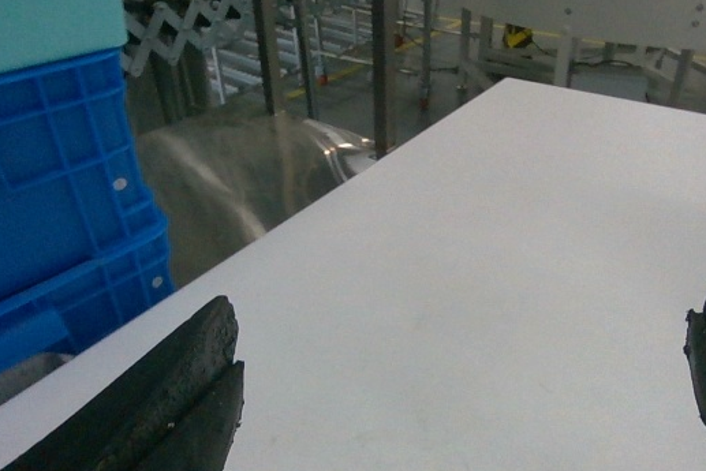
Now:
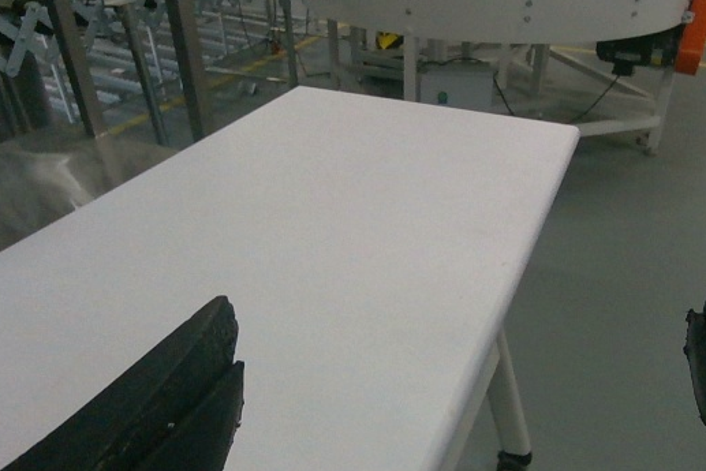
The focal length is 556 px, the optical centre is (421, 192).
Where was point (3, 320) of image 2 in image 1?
[336, 271]
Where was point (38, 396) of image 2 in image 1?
[404, 343]
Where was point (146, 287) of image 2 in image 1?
[452, 255]
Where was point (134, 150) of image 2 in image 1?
[311, 130]
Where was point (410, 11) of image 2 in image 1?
[570, 10]
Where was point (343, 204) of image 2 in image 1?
[606, 193]
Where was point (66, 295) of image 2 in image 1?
[382, 255]
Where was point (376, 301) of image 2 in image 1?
[688, 290]
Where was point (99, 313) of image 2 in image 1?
[420, 274]
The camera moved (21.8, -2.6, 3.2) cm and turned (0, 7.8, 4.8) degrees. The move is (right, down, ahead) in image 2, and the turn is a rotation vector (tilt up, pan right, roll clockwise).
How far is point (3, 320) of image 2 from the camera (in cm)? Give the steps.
Same point in image 1: (336, 271)
Lens distortion: small
With the camera's turn undone = (336, 271) rotated by (0, -7.8, -4.8) degrees = (264, 284)
Disparity in x = 264 - 3 = 261 px
Pixels from centre = 264 - 421 = -157 px
Depth = (focal length * move right - pixels from centre * move ahead) / disparity = (556 * 21.8 - (-157) * 3.2) / 261 = (12120.8 - (-502.4)) / 261 = 12623.2 / 261 = 48.4 cm
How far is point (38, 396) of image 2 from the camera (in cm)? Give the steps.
Same point in image 1: (404, 343)
Lens distortion: small
With the camera's turn undone = (404, 343) rotated by (0, -7.8, -4.8) degrees = (340, 349)
Disparity in x = 340 - 38 = 302 px
Pixels from centre = 340 - 421 = -81 px
Depth = (focal length * move right - pixels from centre * move ahead) / disparity = (556 * 21.8 - (-81) * 3.2) / 302 = (12120.8 - (-259.2)) / 302 = 12380 / 302 = 41.0 cm
